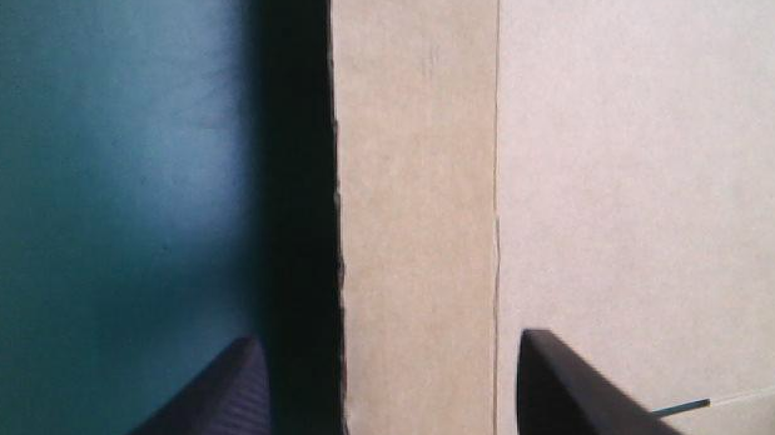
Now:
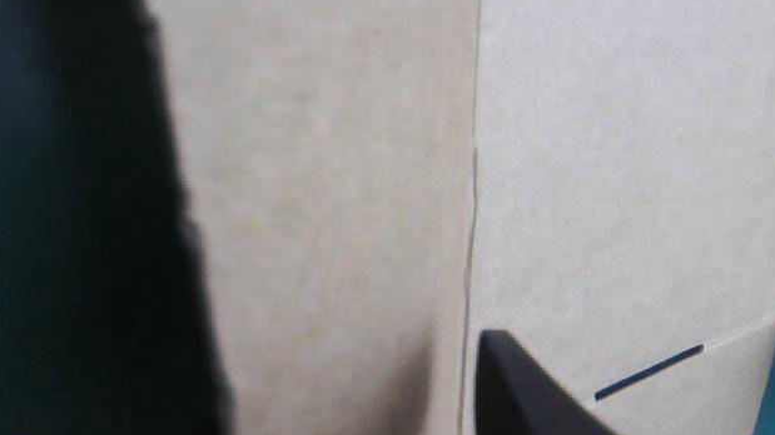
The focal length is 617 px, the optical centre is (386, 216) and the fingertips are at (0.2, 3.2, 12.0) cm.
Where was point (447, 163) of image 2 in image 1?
[473, 216]
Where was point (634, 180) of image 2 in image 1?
[623, 252]
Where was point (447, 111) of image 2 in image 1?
[472, 187]
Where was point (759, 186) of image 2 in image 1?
[742, 269]
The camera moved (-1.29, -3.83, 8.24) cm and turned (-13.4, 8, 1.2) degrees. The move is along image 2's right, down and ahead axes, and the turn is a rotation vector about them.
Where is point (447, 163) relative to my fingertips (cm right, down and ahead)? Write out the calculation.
Same point in image 1: (473, 216)
Lens distortion: small
Without the rotation = (473, 216) rotated by (13.4, -8, -1.2) degrees = (386, 69)
Disparity in y = 69 - 163 = -94 px
Pixels from centre = 69 - 216 = -147 px
Depth = (focal length * move down - pixels from centre * move ahead) / disparity = (617 * (-3.83) - (-147) * 8.24) / (-94) = (-2363.11 - (-1211.28)) / (-94) = -1151.83 / (-94) = 12.3 cm
Right of the camera = (x - centre x) * depth / focal length = (447 - 386) * 12.3 / 617 = 1.2 cm
Down from the camera = (y - centre y) * depth / focal length = (163 - 216) * 12.3 / 617 = -1.1 cm
From the fingertips = (right, down, depth) - fingertips = (1.2, -1.1, 12.3) - (0.2, 3.2, 12.0) = (1.0, -4.3, 0.3) cm
Between the fingers? no
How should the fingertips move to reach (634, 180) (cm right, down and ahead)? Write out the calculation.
Same point in image 1: (623, 252)
Lens distortion: small
Without the rotation = (623, 252) rotated by (13.4, -8, -1.2) degrees = (530, 104)
Disparity in x = 530 - 634 = -104 px
Pixels from centre = 530 - 386 = 144 px
Depth = (focal length * move right - pixels from centre * move ahead) / disparity = (617 * (-1.29) - 144 * 8.24) / (-104) = (-795.93 - 1186.56) / (-104) = -1982.49 / (-104) = 19.1 cm
Right of the camera = (x - centre x) * depth / focal length = (634 - 386) * 19.1 / 617 = 7.7 cm
Down from the camera = (y - centre y) * depth / focal length = (180 - 216) * 19.1 / 617 = -1.1 cm
From the fingertips = (right, down, depth) - fingertips = (7.7, -1.1, 19.1) - (0.2, 3.2, 12.0) = (7.5, -4.3, 7.1) cm
Between the fingers? no
